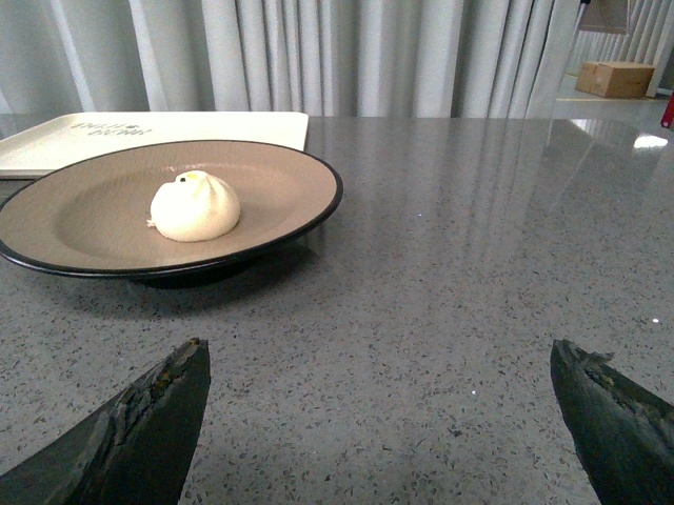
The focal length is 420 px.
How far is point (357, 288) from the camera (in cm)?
27.2
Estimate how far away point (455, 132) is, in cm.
64.4
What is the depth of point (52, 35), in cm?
68.0
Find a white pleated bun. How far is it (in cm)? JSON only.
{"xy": [195, 206], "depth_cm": 26.5}
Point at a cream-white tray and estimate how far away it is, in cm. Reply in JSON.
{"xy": [63, 142], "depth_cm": 55.7}
